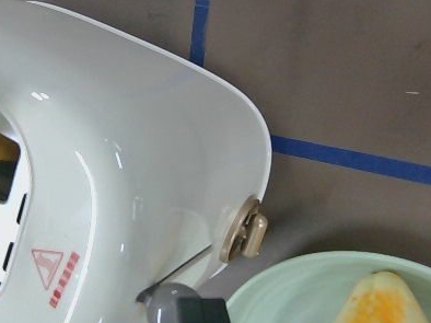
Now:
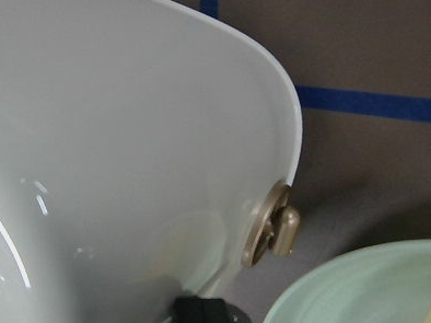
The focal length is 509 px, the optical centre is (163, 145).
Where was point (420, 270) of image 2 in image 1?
[338, 277]
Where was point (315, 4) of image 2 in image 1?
[277, 75]
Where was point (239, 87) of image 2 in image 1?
[224, 130]
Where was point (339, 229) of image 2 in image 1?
[281, 244]
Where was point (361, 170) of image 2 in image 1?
[301, 199]
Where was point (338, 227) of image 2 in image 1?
[280, 242]
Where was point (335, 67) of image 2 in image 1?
[287, 122]
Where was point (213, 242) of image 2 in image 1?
[204, 237]
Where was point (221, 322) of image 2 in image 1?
on the gripper
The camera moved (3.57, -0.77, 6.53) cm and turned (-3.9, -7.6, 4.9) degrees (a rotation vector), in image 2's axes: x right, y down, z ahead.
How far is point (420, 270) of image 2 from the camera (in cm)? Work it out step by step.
Same point in image 1: (338, 277)
Lens distortion: small
Corrected for the turn = (338, 277) rotated by (3.9, 7.6, -4.9) degrees = (424, 228)
Shift in y = 228 − 270 = -42 px
Pixels from centre = 228 − 145 = 83 px
Depth = (focal length × move down − pixels from centre × move ahead) ÷ shift = (509 × (-0.77) − 83 × 6.53) ÷ (-42) = (-391.93 − 541.99) ÷ (-42) = -933.92 ÷ (-42) = 22.2 cm
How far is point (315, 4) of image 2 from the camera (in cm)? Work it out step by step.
Same point in image 1: (277, 75)
Lens distortion: small
Corrected for the turn = (277, 75) rotated by (3.9, 7.6, -4.9) degrees = (344, 23)
Shift in x = 344 − 315 = 29 px
Pixels from centre = 344 − 163 = 181 px
Depth = (focal length × move right − pixels from centre × move ahead) ÷ shift = (509 × 3.57 − 181 × 6.53) ÷ 29 = (1817.13 − 1181.93) ÷ 29 = 635.2 ÷ 29 = 21.9 cm
